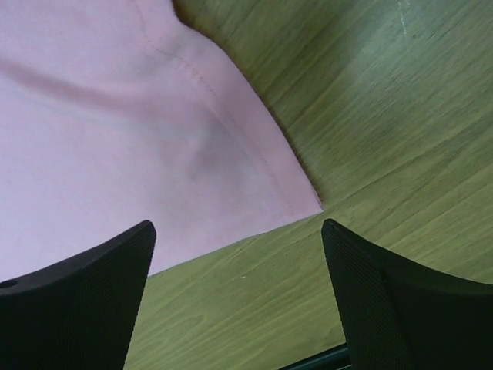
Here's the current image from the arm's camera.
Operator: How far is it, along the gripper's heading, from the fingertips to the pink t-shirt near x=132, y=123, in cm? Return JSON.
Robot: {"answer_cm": 4.9}
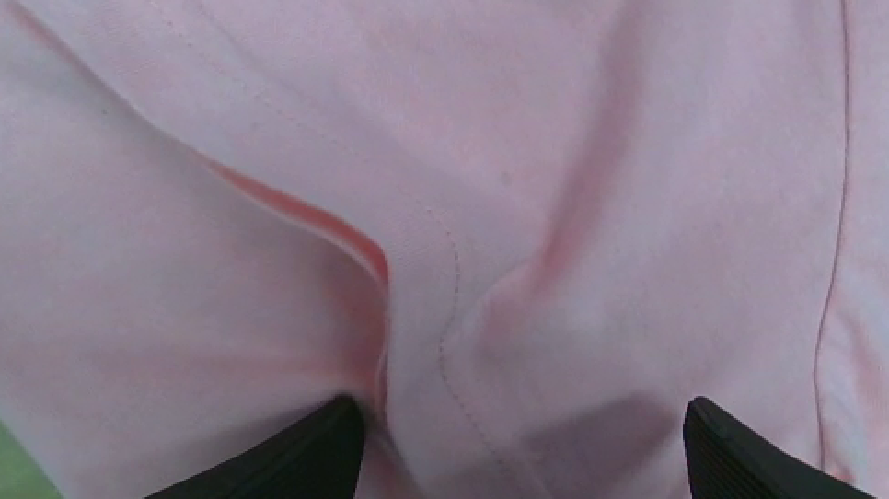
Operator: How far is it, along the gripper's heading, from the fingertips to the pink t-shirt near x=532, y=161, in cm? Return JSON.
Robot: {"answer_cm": 4.1}
